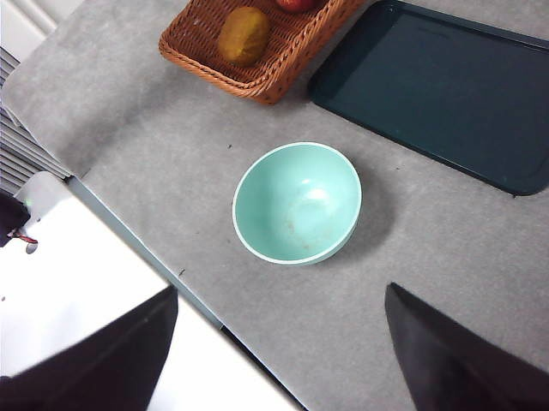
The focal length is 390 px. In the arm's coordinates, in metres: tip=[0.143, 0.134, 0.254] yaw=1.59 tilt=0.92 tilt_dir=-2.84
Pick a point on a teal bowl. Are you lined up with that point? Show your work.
Teal bowl: pixel (296, 205)
Where the gripper would land if lowered straight down: (378, 369)
Offset right in the image ≈ -0.064 m
Offset up in the image ≈ 0.157 m
Image right, in the arm's axes = (cos(yaw), sin(yaw)) = (cos(1.59), sin(1.59)) = (-0.019, 1.000)
Image up, in the arm's axes = (-sin(yaw), cos(yaw)) = (-1.000, -0.019)
Move = offset right · image right + offset up · image up = -0.064 · (-0.019, 1.000) + 0.157 · (-1.000, -0.019) = (-0.156, -0.067) m
Target = tip + move = (0.143, 0.134) + (-0.156, -0.067) = (-0.013, 0.067) m
Distance to move = √((-0.156)² + (-0.067)²) = 0.170 m
Lined up (within 0.02 m)? 0.170 ≥ 0.02, so no
